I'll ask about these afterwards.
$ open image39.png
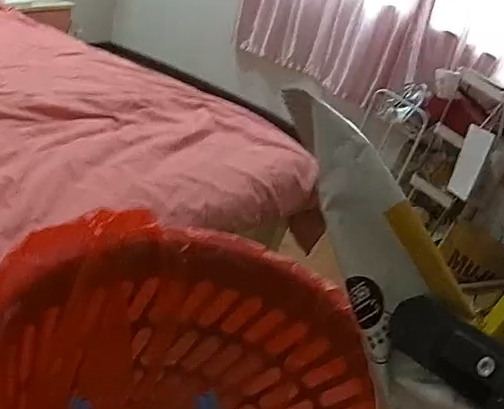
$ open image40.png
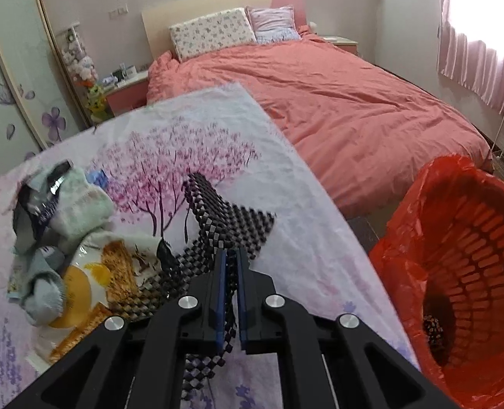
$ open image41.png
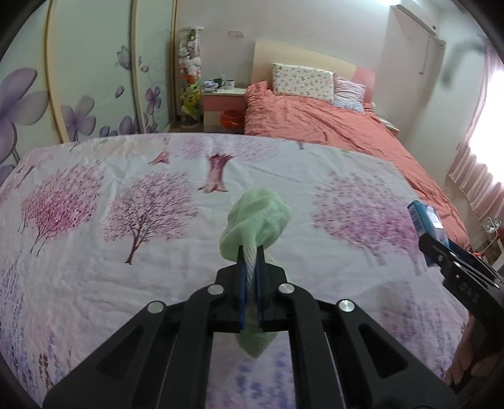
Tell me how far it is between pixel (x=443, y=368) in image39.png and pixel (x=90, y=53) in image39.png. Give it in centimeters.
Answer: 149.8 centimetres
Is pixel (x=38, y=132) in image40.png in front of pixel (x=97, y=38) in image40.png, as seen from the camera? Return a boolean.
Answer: true
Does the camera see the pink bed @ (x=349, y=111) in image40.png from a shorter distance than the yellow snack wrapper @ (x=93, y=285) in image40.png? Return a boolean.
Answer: false
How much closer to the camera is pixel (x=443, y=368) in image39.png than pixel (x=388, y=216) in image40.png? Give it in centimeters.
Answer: 43.0 centimetres
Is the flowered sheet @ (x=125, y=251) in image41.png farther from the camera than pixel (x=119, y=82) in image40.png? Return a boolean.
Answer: false
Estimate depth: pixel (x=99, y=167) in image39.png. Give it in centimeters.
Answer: 79.9 centimetres
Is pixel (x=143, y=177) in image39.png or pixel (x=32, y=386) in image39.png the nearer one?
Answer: pixel (x=32, y=386) in image39.png
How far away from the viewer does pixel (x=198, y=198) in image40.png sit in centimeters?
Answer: 16.6 centimetres
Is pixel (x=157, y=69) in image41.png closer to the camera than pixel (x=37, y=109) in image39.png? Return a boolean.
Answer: false
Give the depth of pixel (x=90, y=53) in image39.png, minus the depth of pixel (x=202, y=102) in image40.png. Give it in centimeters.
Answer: 106.4 centimetres
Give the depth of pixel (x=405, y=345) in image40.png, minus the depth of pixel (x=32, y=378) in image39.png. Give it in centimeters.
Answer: -14.9 centimetres
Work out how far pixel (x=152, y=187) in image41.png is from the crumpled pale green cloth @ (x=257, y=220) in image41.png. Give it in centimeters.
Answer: 18.8 centimetres
